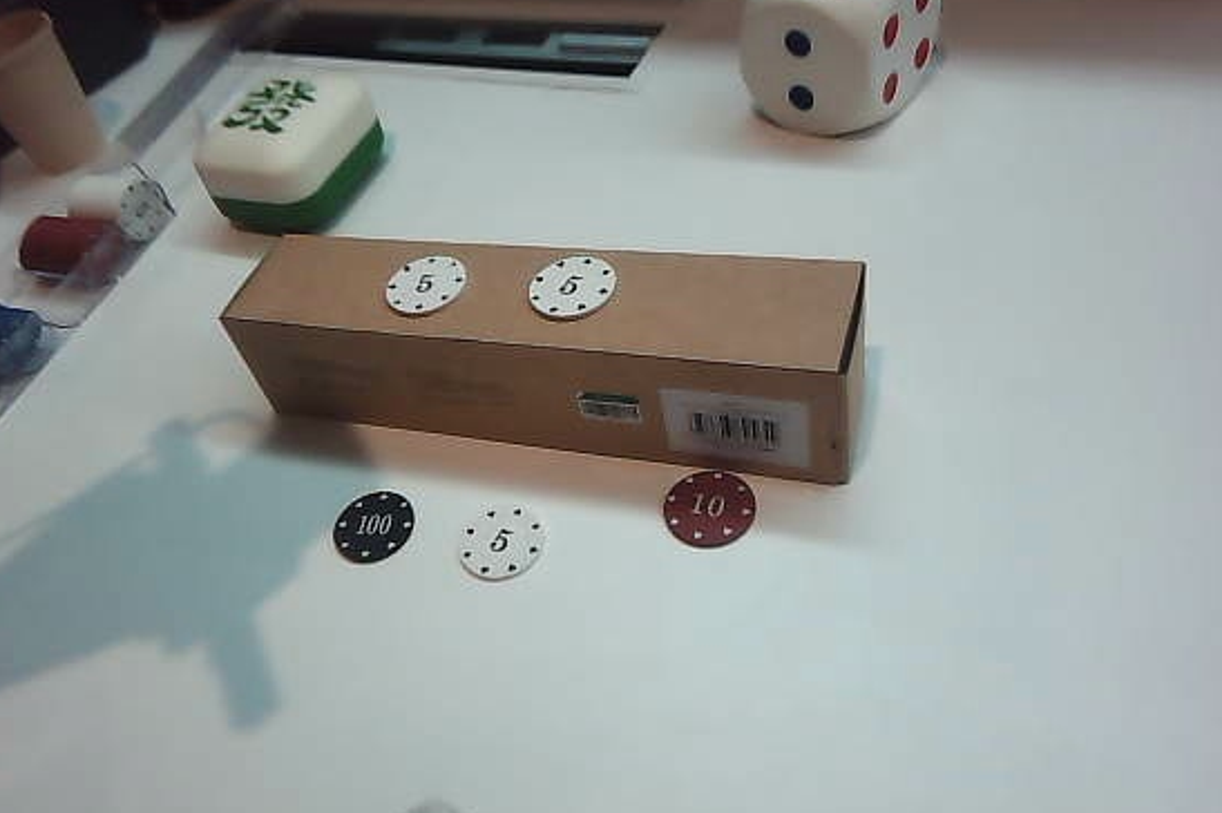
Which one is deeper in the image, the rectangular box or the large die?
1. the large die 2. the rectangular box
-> 1
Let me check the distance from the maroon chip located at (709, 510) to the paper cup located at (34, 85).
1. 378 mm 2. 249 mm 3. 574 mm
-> 3
